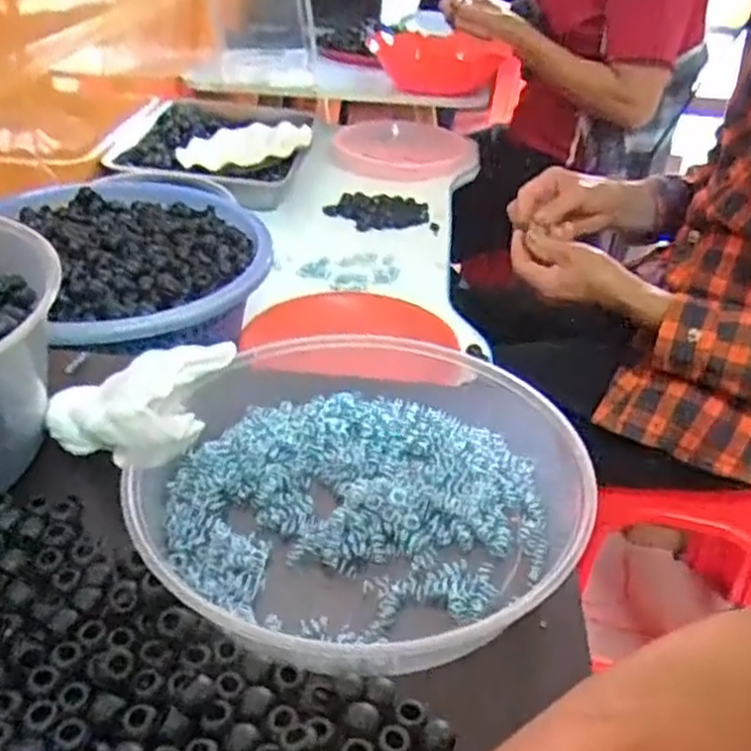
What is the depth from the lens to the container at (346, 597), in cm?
41.0
